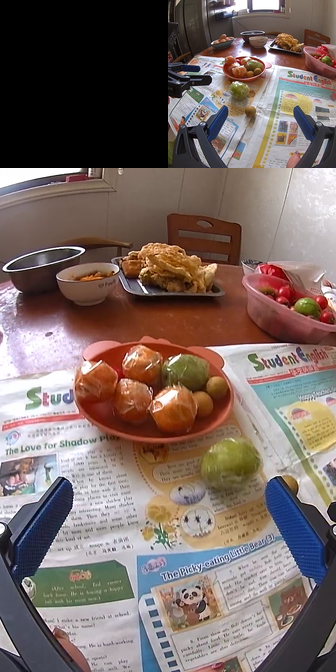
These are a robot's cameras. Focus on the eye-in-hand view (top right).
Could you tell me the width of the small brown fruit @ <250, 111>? Approximately 1.0 inches.
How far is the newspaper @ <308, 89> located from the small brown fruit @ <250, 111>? Approximately 7.3 inches.
